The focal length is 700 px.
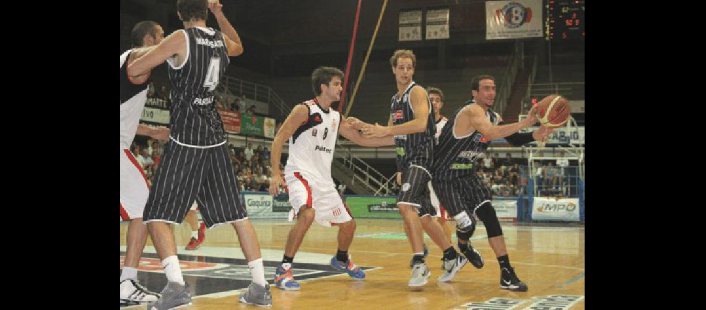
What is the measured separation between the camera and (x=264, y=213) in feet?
73.5

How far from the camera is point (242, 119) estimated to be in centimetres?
2616

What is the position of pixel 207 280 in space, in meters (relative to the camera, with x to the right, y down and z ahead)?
(-1.29, 1.11, 6.20)

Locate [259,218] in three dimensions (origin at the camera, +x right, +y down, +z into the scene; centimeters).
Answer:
(-295, 199, 2194)

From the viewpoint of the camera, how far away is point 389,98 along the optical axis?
3167 cm

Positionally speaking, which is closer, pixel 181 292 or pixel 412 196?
pixel 181 292

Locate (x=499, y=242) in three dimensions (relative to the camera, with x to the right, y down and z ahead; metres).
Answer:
(1.29, 0.77, 6.16)

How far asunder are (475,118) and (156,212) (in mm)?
3099

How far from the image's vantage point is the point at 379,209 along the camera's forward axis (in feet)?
75.8

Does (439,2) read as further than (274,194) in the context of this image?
Yes

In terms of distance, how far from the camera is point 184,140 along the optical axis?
450cm

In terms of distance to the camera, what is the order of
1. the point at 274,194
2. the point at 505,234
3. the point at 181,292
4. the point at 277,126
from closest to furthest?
the point at 181,292 < the point at 274,194 < the point at 505,234 < the point at 277,126

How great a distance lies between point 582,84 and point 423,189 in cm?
2373

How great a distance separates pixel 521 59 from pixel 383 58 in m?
6.37

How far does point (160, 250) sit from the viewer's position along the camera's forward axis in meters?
4.44

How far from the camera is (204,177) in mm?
4570

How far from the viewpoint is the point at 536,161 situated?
2614 centimetres

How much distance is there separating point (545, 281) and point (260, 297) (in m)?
3.03

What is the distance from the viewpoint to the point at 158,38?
518 cm

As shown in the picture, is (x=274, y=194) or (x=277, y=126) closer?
(x=274, y=194)

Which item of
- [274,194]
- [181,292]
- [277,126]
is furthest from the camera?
[277,126]

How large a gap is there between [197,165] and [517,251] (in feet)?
22.4

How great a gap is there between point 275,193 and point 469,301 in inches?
69.4
